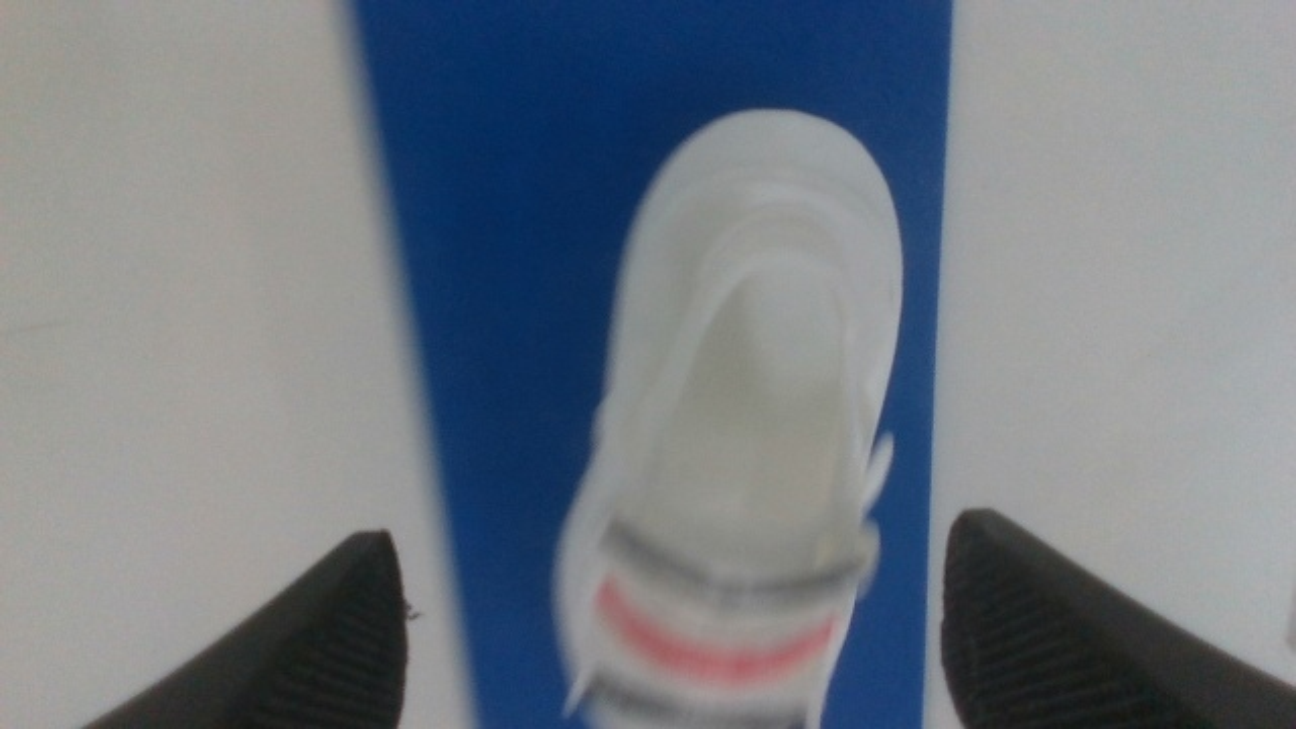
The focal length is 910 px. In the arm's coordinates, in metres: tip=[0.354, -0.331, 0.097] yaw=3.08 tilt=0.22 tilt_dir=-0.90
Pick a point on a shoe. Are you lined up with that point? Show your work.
Shoe: pixel (717, 547)
Where the gripper would land: (723, 439)
Error right in the picture ~ -0.002 m
Error up in the picture ~ -0.022 m
Picture right, in the arm's axes = (cos(yaw), sin(yaw)) = (cos(3.08), sin(3.08)) = (-0.998, 0.062)
Picture up, in the arm's axes = (-sin(yaw), cos(yaw)) = (-0.062, -0.998)
Move = error right * picture right + error up * picture up = -0.002 * (-0.998, 0.062) + (-0.022) * (-0.062, -0.998) = (0.003, 0.022) m
Target = tip + move = (0.354, -0.331) + (0.003, 0.022) = (0.357, -0.309) m
Distance to move = sqrt(0.003**2 + 0.022**2) = 0.022 m
Lined up (within 0.02 m)? 0.022 >= 0.02, so no
